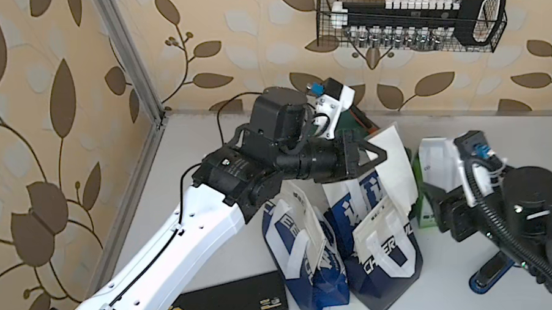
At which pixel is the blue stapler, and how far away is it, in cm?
(481, 282), 90.9 cm
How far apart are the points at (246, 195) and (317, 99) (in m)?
0.208
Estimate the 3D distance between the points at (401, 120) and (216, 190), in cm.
80.8
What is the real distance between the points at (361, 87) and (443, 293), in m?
0.566
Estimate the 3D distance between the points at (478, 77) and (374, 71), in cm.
27.3
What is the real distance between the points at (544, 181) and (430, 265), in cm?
51.9
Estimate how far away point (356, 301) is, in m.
0.891
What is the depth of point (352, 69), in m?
1.140
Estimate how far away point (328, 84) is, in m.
0.645
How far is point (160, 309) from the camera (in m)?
0.450
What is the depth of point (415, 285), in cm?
92.2
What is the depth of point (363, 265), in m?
0.776
